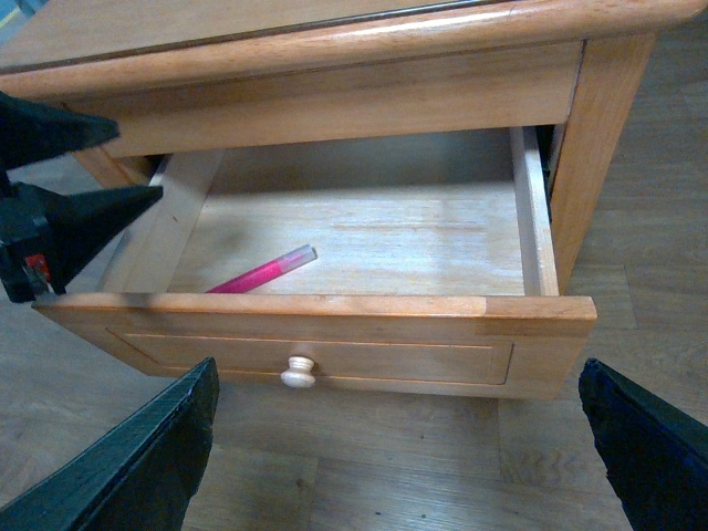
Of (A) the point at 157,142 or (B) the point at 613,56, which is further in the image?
(A) the point at 157,142

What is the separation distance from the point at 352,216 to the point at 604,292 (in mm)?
451

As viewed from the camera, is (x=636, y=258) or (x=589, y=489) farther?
(x=636, y=258)

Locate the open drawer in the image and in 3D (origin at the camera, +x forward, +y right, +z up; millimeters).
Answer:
(332, 305), at (258, -13, -20)

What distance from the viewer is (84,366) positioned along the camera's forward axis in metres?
0.787

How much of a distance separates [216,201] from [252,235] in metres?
0.074

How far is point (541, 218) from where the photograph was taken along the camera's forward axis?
0.308m

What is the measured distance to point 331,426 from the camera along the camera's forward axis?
2.071 ft

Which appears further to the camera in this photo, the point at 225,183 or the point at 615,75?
the point at 225,183

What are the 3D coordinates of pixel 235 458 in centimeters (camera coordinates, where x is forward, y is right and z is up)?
(63.6, -17.4, -27.3)

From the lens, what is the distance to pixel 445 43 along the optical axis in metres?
0.255

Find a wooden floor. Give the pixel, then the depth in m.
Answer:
(420,464), 0.577 m

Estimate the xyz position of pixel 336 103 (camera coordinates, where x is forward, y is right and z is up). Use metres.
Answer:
(0.311, -0.013, 0.119)

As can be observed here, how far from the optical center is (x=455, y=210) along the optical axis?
1.357 ft

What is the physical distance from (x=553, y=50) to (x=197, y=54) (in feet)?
0.733

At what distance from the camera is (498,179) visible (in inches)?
16.60

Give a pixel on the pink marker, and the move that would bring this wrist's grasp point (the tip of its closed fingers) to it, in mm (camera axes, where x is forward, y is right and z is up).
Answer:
(264,272), offset (309, -91, 21)

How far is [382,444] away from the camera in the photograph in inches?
23.73

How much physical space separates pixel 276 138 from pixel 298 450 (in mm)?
453

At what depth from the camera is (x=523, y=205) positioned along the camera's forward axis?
36.1cm
